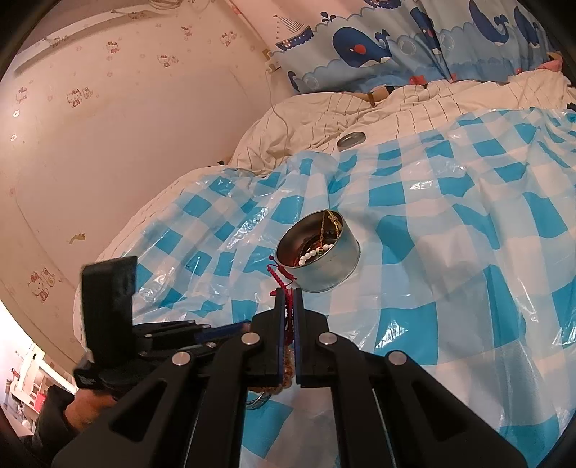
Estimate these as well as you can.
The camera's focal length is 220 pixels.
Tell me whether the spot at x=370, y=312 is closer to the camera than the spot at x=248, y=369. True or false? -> false
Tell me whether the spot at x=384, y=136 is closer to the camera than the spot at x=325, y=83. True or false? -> true
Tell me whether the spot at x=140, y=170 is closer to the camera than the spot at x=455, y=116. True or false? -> false
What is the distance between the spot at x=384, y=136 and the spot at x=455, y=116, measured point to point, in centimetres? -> 23.4 centimetres
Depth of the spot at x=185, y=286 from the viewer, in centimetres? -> 41.6 centimetres
